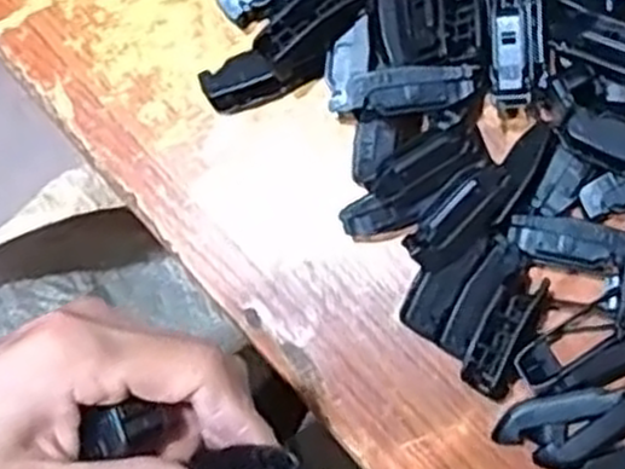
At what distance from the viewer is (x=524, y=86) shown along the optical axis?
33.3 centimetres

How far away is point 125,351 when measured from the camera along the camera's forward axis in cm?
26.0

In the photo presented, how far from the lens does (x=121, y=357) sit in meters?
0.258

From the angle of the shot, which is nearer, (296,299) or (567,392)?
(567,392)

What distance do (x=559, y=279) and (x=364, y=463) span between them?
4.14 inches

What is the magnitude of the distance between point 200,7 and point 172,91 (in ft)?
0.127

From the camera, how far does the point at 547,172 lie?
34.6cm

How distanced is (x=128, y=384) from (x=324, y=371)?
0.123 m

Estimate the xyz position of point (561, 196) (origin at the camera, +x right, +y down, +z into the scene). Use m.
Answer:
(0.099, -0.015, 0.346)

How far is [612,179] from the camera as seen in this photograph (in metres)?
0.340

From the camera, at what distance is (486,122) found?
0.366 m

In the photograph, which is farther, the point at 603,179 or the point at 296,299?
the point at 296,299

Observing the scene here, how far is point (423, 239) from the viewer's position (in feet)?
1.117

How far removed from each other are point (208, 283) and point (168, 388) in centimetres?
11.9

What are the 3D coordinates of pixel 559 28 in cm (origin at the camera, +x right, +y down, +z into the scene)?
(9.6, -8.0, 33.2)

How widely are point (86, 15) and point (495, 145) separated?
0.605 ft

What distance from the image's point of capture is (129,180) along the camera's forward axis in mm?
388

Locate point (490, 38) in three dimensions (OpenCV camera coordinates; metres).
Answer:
(0.068, -0.076, 0.332)

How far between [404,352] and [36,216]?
18.4cm

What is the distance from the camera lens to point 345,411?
1.199 ft
